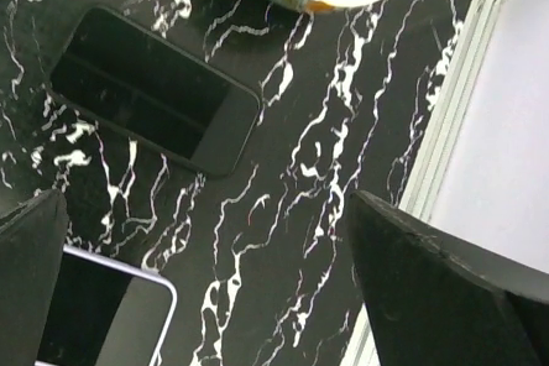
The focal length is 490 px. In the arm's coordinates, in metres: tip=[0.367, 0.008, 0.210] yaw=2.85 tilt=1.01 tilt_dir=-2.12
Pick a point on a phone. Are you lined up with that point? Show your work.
Phone: at (119, 73)
Going straight down, the gripper lands at: (98, 187)
Gap right in the picture ≈ 0.011 m
Gap up in the picture ≈ 0.078 m
Picture right, in the arm's axes = (cos(yaw), sin(yaw)) = (cos(2.85), sin(2.85)) = (-0.958, 0.287)
Picture up, in the arm's axes = (-sin(yaw), cos(yaw)) = (-0.287, -0.958)
Move = gap right · picture right + gap up · picture up = 0.011 · (-0.958, 0.287) + 0.078 · (-0.287, -0.958) = (-0.033, -0.072) m
Goal = tip + move = (0.367, 0.008) + (-0.033, -0.072) = (0.334, -0.064) m
Length of the move = √((-0.033)² + (-0.072)²) = 0.079 m
Lined up (within 0.02 m)? 0.079 ≥ 0.02, so no
